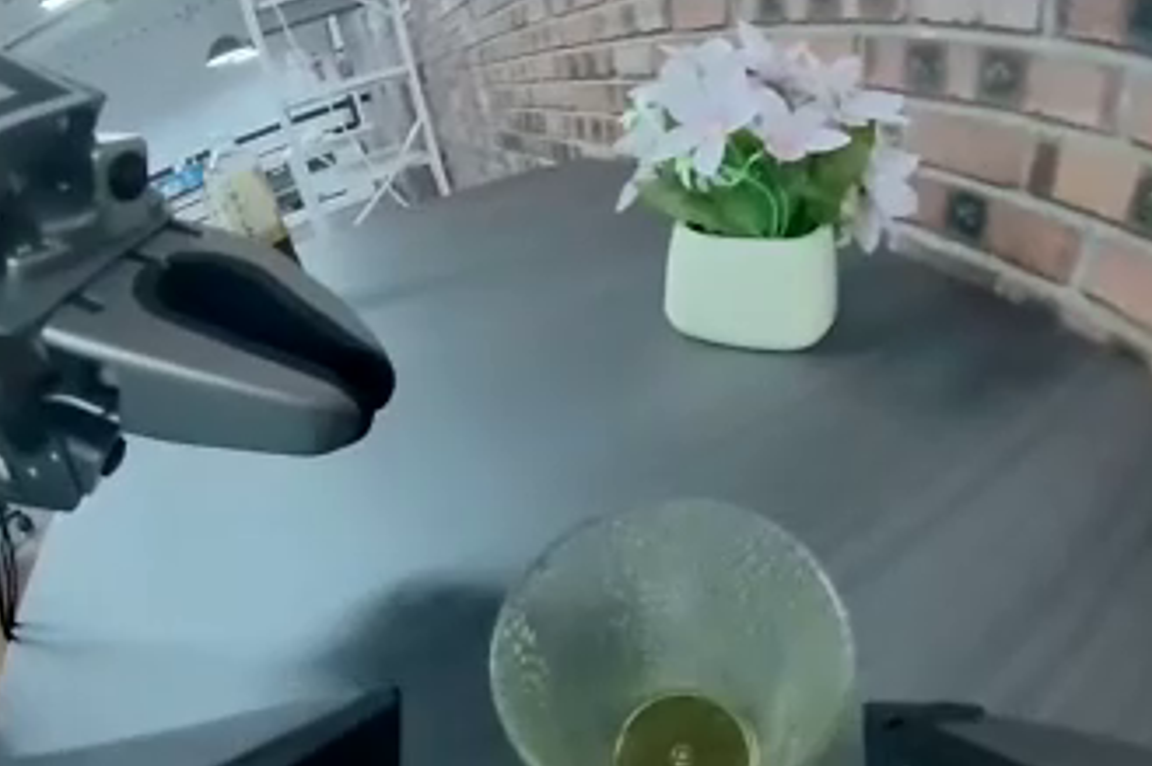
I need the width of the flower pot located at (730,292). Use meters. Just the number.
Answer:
0.07
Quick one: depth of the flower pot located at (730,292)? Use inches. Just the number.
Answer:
14
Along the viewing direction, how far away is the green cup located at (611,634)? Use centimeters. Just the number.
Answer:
15
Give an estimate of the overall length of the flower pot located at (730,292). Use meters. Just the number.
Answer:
0.12
